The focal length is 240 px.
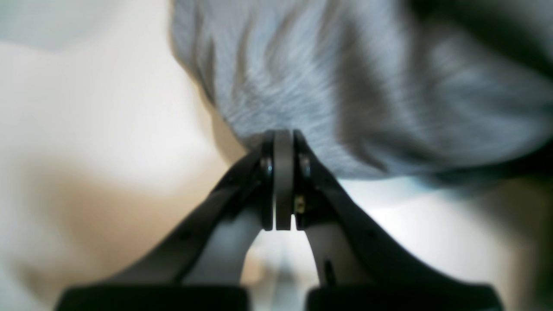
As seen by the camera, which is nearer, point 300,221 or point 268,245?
point 300,221

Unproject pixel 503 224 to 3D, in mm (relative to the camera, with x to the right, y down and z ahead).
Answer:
(133, 40, 138)

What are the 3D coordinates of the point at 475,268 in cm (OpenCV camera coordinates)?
(11.1, 6.3, 13.3)

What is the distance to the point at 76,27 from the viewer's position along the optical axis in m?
0.18

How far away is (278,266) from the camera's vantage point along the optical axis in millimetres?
137

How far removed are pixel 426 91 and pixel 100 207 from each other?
0.700 ft

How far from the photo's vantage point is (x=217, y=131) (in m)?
0.16

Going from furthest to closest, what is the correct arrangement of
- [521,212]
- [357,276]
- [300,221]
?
[521,212], [300,221], [357,276]

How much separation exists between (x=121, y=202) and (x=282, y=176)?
114mm

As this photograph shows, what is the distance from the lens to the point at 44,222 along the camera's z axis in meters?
0.14

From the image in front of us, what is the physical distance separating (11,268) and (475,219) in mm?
282

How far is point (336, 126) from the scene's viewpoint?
15.2 cm

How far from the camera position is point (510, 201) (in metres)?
0.14

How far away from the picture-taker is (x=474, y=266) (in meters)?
0.13

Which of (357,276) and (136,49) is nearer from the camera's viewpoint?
(357,276)

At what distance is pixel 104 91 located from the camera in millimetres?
169

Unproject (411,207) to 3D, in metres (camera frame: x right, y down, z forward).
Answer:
(0.080, 0.030, 0.142)

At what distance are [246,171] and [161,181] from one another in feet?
0.28

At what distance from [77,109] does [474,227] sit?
0.27 m

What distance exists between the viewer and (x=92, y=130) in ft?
0.53

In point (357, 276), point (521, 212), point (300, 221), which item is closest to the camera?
point (357, 276)

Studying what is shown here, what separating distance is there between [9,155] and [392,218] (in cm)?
25.6
